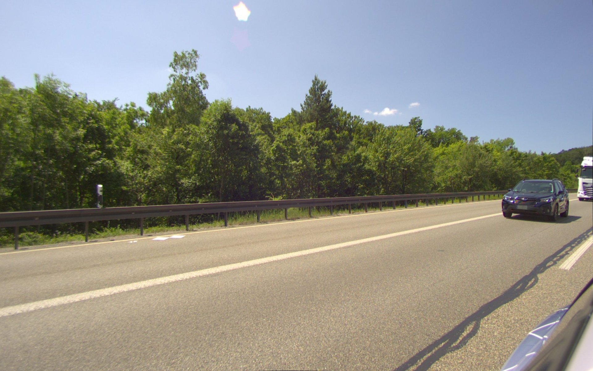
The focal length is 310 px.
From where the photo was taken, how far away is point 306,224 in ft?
34.2

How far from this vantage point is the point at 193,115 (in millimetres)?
22619

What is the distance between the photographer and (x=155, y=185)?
65.3ft

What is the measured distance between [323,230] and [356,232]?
97 cm

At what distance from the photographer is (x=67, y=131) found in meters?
13.2

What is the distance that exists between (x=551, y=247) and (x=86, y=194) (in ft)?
64.7

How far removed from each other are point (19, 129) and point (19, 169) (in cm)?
175

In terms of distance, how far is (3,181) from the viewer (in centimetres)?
1264

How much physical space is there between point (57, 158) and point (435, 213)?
17.0m

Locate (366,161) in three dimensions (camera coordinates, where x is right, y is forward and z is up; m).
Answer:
(6.61, 27.29, 1.78)

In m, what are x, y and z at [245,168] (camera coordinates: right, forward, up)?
(-3.20, 20.78, 0.89)

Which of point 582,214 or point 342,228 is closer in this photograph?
point 342,228

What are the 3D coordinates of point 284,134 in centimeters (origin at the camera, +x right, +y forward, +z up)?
(-59, 2166, 320)

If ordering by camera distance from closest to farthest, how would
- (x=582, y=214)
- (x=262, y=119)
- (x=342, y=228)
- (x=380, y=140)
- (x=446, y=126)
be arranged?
(x=342, y=228), (x=582, y=214), (x=380, y=140), (x=262, y=119), (x=446, y=126)

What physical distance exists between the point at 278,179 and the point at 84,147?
428 inches

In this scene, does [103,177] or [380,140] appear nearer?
[103,177]

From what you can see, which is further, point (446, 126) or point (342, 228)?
point (446, 126)

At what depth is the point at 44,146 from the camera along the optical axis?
11377mm

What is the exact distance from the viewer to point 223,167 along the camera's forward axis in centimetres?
2224

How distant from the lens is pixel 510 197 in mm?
13187

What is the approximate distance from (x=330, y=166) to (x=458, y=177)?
29.5 metres

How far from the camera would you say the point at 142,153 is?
19397 mm

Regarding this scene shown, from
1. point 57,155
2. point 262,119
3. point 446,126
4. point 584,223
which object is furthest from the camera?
point 446,126
